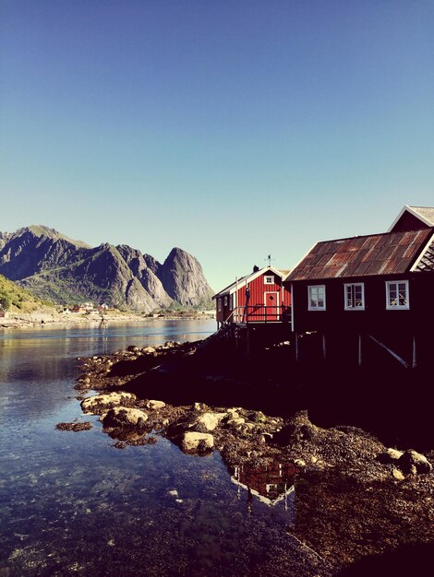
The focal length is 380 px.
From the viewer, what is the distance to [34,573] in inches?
379

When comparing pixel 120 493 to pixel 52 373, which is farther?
pixel 52 373

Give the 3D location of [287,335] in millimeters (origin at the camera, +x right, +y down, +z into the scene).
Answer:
(6410, 4315, 34469)

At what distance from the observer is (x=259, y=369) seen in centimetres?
2917

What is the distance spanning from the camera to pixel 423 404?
1933cm

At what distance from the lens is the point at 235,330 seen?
35219 millimetres

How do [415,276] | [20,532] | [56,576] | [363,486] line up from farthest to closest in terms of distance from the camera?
[415,276], [363,486], [20,532], [56,576]

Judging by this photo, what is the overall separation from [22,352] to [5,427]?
41.4 m

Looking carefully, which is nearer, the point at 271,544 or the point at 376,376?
the point at 271,544

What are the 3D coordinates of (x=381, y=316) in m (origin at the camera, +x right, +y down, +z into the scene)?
(9.72, 1.66, 22.39)

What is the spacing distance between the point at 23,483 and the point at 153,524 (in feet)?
20.5

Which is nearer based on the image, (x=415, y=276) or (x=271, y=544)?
(x=271, y=544)

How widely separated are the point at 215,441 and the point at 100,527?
774 centimetres

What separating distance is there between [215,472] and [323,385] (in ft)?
34.9

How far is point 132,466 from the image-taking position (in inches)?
637

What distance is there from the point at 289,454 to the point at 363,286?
1160 centimetres

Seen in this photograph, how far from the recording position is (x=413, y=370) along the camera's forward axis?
21.1 m

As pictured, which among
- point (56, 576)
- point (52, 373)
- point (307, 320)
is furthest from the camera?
point (52, 373)

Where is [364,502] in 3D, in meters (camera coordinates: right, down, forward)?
(4.88, 7.11, 12.58)

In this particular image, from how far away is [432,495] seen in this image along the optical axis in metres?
12.9

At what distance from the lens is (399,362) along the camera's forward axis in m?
22.5

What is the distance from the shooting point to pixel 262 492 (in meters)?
13.7

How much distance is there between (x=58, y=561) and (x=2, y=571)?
52.5 inches
